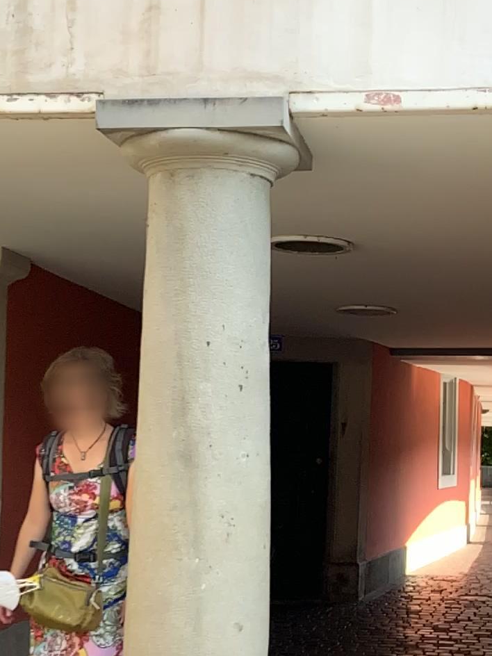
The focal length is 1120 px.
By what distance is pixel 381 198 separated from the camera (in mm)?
3845

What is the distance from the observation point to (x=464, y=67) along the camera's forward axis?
9.43ft

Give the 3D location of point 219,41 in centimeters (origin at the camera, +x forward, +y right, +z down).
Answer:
(303, -7, -76)

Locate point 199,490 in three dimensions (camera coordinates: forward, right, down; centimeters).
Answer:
(291, -12, 42)

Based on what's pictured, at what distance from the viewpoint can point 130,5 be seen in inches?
122

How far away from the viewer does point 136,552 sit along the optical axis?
311cm

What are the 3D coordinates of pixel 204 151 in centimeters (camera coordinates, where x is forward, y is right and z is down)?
(299, -11, -46)

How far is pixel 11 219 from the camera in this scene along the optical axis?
4.39 metres

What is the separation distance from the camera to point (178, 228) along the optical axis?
9.86 ft

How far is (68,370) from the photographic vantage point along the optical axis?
13.0 feet

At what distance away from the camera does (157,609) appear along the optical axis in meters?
2.96

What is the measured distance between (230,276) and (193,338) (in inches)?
7.6

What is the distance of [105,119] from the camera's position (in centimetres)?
300
